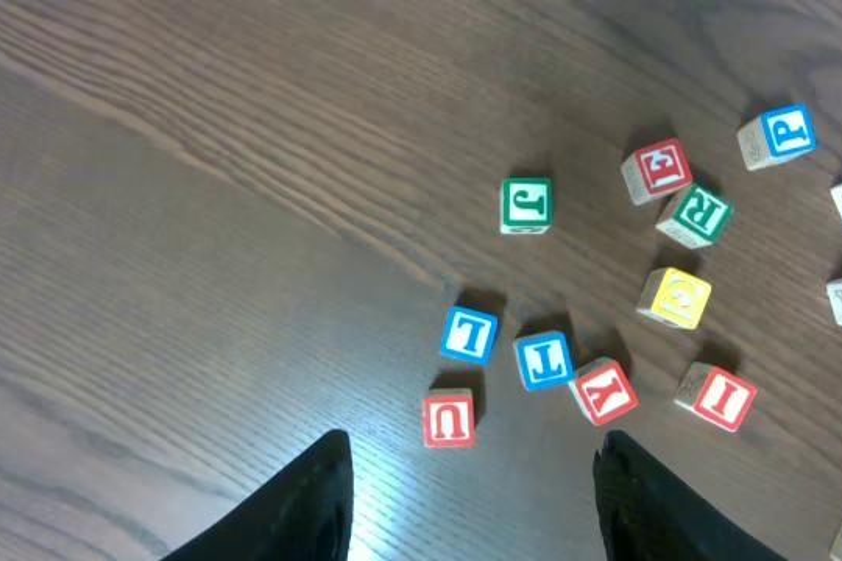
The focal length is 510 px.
Question: If the cube @ (775, 137) rolls and bumps the blue block @ (471, 326), does the blue block @ (471, 326) get pushed right or left as the camera sees it?
Answer: left

Question: Suppose the cube @ (775, 137) is moved to where the blue block @ (471, 326) now sits. Which way does it go in the image, left or right?
Answer: left

